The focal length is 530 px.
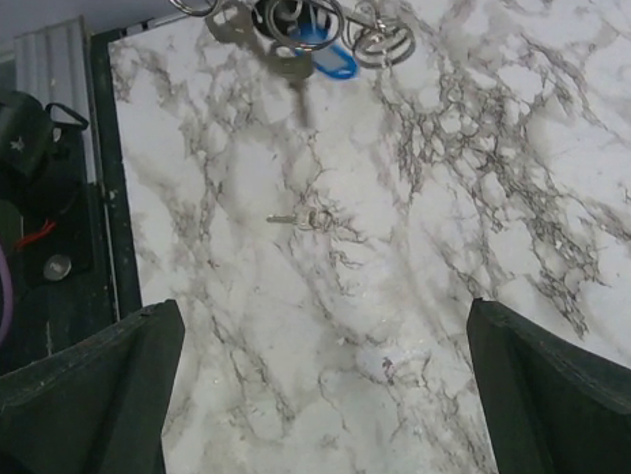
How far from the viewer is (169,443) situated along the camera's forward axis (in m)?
0.47

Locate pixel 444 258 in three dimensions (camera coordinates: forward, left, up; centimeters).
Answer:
(50.3, -12.3, -2.0)

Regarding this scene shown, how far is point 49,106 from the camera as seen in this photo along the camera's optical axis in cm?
61.7

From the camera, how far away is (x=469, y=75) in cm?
59.7

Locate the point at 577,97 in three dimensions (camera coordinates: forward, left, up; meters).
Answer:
(0.562, -0.283, 0.151)

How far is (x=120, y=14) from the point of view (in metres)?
0.75

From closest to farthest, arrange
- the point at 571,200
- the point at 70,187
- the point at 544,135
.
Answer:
the point at 571,200 → the point at 544,135 → the point at 70,187

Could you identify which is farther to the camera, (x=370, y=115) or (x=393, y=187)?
(x=370, y=115)

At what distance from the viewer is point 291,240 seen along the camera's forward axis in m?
0.54

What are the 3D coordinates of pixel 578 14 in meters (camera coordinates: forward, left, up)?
(0.615, -0.312, 0.264)

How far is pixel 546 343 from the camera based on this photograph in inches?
4.00

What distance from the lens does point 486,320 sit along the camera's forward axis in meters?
0.13

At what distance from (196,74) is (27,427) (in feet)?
2.09

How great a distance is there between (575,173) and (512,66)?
0.505 feet

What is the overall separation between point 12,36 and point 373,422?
0.70 metres

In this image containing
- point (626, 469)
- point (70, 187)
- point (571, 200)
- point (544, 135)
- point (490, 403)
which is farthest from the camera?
point (70, 187)

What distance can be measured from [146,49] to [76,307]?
1.148ft

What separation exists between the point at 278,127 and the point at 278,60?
0.10m

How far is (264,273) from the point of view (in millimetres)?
527

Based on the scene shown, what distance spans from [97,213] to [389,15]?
41.8 cm

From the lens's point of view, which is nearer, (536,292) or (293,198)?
(536,292)

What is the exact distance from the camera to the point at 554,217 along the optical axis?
504mm

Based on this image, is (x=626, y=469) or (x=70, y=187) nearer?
(x=626, y=469)
